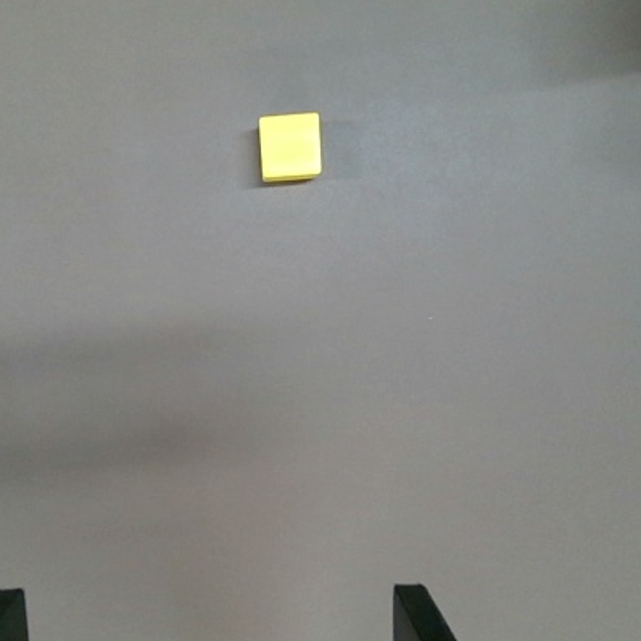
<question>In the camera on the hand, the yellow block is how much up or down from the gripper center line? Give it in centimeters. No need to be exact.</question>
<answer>up 21 cm</answer>
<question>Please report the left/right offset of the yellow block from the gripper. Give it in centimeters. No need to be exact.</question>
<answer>right 4 cm</answer>
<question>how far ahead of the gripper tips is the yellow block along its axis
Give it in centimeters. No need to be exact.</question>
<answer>37 cm</answer>
